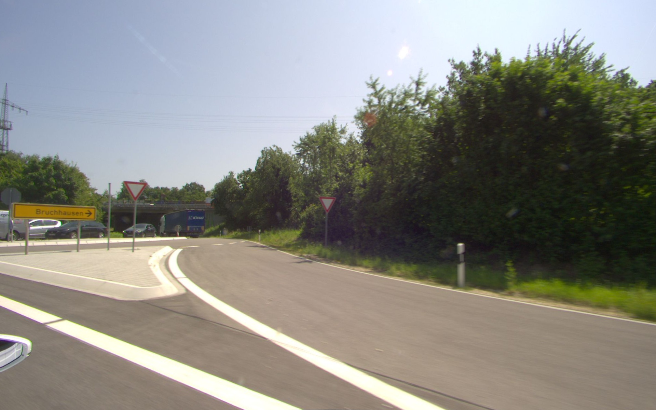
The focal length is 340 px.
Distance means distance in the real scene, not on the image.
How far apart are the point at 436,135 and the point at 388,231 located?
5240 millimetres

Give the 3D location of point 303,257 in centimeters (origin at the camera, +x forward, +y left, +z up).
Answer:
(1484, 111, -197)

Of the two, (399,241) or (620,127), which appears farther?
(399,241)

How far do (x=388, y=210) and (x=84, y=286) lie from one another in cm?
1198

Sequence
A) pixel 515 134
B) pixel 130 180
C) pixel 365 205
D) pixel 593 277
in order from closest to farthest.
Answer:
pixel 593 277 → pixel 515 134 → pixel 130 180 → pixel 365 205

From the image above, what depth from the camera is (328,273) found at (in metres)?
9.99

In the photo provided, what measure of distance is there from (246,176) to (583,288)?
66.2 m

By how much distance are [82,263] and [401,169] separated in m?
13.4

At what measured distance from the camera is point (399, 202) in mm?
15760

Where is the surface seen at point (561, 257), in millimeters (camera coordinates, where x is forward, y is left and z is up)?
(10446, -7257, -1374)

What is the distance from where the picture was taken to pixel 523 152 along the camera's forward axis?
11.6 meters

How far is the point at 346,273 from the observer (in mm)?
10086

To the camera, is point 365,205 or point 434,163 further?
point 365,205

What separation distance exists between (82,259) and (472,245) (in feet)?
45.3

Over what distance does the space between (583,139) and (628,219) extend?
258 cm

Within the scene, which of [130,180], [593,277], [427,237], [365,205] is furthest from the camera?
[365,205]

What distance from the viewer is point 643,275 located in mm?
8446

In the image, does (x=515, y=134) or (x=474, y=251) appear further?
(x=474, y=251)

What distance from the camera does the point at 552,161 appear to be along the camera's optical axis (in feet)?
35.1

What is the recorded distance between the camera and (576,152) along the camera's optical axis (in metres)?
9.82

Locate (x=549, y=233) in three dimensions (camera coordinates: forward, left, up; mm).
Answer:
(10835, -7132, -685)

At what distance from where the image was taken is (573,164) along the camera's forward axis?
32.9 ft

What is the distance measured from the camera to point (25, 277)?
26.0 feet
